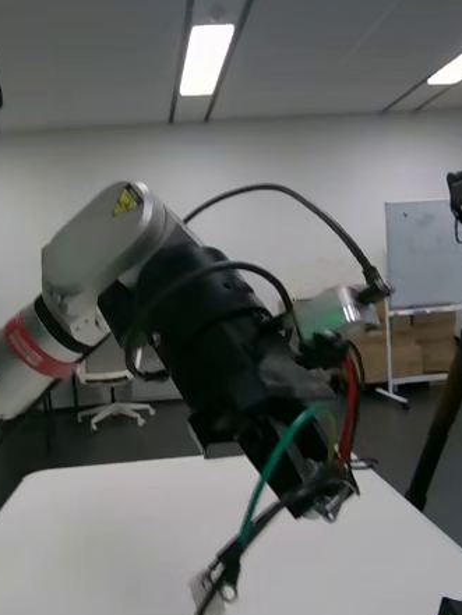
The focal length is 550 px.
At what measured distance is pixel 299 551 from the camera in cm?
76.6

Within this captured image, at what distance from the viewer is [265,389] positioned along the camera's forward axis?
326 millimetres

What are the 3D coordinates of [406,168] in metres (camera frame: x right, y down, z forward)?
(1.718, -1.361, 5.602)

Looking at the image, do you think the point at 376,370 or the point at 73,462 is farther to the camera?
the point at 376,370

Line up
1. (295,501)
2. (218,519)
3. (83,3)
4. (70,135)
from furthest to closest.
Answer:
(70,135) → (83,3) → (218,519) → (295,501)

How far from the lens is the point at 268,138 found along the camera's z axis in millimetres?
5485

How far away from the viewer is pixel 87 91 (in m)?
4.643

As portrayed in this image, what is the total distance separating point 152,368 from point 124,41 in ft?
13.559

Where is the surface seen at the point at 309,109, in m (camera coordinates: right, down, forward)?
(0.741, -1.891, 5.452)

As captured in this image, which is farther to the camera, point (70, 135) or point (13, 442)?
point (70, 135)

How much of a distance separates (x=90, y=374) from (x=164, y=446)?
3.028ft

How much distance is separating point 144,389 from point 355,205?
2.752 meters

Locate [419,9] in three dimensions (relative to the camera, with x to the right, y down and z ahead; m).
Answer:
(1.283, -2.038, 3.968)

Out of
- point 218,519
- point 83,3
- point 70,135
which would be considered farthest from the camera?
point 70,135

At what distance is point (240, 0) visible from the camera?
365.6 centimetres

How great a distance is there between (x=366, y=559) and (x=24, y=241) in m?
4.930

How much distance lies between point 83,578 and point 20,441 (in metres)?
4.090

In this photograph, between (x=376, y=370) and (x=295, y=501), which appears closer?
(x=295, y=501)

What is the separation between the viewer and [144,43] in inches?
159.43

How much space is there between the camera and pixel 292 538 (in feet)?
2.647

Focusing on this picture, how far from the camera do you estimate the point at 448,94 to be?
5.427m

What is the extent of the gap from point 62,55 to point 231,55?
1268 millimetres

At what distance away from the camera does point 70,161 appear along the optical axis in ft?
17.163
